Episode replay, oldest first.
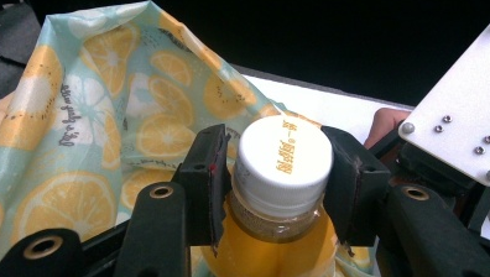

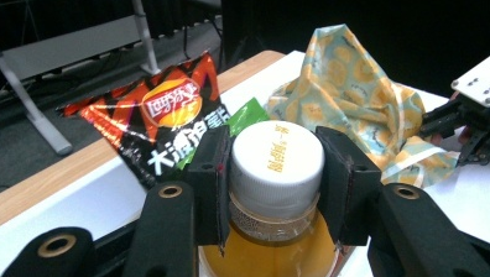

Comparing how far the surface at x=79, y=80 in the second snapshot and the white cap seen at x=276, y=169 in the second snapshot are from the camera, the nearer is the white cap seen at x=276, y=169 in the second snapshot.
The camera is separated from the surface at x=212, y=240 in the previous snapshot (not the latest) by 80 mm.
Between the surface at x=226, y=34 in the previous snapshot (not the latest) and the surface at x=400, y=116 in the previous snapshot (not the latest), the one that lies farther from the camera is the surface at x=226, y=34 in the previous snapshot (not the latest).
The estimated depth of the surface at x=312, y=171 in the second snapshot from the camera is 84 mm.
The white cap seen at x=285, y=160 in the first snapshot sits 86 mm from the camera.
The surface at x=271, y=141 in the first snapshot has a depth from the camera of 91 mm.
